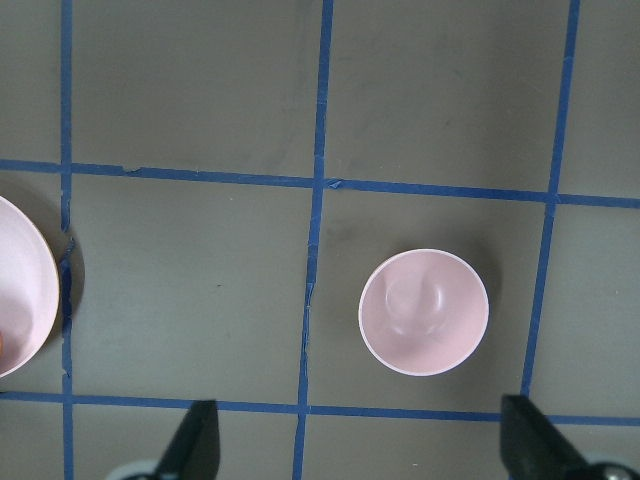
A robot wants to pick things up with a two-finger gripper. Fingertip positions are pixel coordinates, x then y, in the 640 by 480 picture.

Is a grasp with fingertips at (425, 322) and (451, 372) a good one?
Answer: Yes

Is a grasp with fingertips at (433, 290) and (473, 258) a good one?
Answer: Yes

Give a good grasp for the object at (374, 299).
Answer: [[396, 231], [424, 287]]

